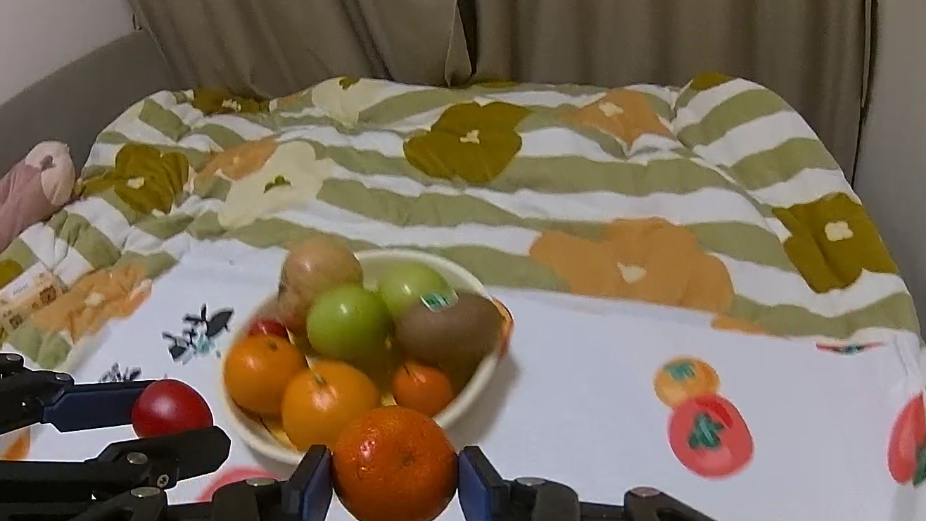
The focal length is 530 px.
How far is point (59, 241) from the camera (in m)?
1.002
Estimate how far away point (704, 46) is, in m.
0.971
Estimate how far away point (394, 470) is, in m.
0.131
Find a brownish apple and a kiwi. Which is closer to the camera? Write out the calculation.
Brownish apple: pixel (321, 266), depth ~ 36.7 cm
Kiwi: pixel (447, 329), depth ~ 31.0 cm
Depths: 31.0 < 36.7
Closer to the camera: kiwi
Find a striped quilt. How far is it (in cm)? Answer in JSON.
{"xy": [523, 183], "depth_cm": 83.7}
